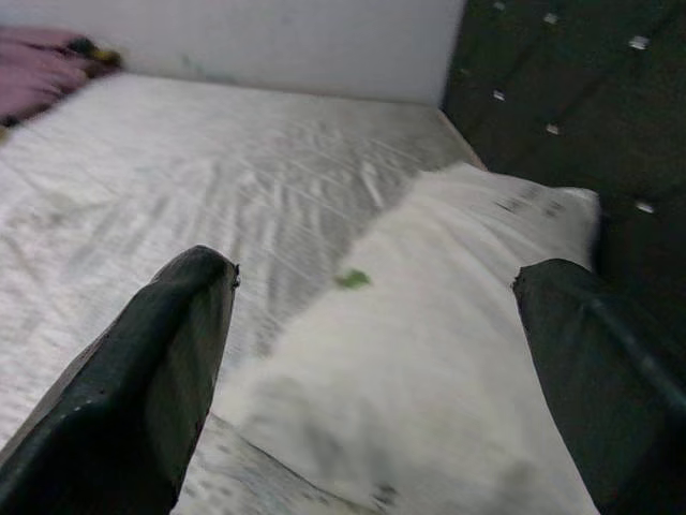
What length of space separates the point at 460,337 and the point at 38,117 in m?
1.107

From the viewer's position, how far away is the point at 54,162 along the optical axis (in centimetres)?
86.6

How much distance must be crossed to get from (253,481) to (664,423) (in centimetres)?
42.1

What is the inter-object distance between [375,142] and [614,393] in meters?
1.139

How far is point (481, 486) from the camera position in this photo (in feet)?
1.095

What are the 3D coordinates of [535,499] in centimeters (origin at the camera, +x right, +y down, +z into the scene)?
(14.1, 17.9, 31.9)

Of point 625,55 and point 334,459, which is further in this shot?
point 625,55

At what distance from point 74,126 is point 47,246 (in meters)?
0.492

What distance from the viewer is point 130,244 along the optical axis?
2.247 ft

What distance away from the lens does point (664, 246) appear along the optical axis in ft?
1.961

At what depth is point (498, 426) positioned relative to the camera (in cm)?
33.9

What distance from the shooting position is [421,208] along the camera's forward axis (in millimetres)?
567

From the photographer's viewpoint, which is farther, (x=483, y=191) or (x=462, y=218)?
(x=483, y=191)

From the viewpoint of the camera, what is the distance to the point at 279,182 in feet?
2.983

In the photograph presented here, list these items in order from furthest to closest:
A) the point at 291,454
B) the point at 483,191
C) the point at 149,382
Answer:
the point at 483,191 > the point at 291,454 > the point at 149,382

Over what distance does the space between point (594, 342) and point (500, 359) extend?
1.057 ft

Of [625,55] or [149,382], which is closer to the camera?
[149,382]

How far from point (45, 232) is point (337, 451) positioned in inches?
23.01

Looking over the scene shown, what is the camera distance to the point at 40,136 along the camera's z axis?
94.7 cm

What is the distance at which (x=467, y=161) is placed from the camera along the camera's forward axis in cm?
113.1

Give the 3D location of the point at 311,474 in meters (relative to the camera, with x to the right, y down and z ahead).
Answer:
(-0.030, 0.207, 0.410)

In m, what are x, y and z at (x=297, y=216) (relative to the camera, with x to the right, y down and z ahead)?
(-0.085, -0.070, 0.813)

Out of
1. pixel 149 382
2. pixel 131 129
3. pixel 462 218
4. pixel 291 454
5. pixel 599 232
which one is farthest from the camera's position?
pixel 131 129
